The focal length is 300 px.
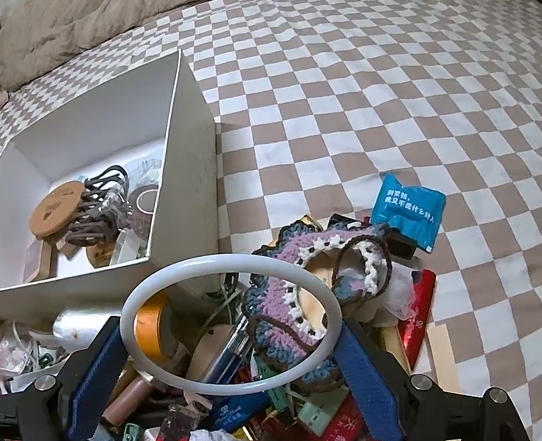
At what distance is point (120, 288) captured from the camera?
6.78 inches

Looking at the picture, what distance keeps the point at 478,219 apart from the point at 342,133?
17.7 centimetres

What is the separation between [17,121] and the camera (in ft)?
1.944

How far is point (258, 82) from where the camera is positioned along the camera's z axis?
16.59 inches

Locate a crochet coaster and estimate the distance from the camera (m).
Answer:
[279,294], 0.196 m

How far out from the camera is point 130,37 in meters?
0.689

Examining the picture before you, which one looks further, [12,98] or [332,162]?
[12,98]

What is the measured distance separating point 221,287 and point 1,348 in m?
0.259

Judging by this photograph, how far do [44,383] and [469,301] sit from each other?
0.912ft

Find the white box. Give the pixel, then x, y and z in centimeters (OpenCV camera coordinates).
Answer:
(182, 177), at (-6.5, -3.2, 21.7)

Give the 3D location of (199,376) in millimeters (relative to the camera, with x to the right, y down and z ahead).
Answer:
(-50, 113, 195)

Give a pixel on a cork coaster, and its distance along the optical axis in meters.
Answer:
(55, 210), 0.321 meters

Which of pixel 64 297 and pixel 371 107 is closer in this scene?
pixel 64 297

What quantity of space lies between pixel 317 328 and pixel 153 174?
0.782 ft

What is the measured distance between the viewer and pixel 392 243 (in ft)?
0.762

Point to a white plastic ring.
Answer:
(230, 258)

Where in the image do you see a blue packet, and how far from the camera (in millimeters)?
[406, 207], 252 millimeters

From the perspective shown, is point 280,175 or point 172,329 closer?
point 172,329

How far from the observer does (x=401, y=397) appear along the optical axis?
6.5 cm

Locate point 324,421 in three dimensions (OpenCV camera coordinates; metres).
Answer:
(0.039, 0.131, 0.166)

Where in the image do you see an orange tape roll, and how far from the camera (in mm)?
[149,324], 168 mm

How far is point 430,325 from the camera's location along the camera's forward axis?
20.9 centimetres

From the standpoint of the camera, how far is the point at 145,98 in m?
0.335
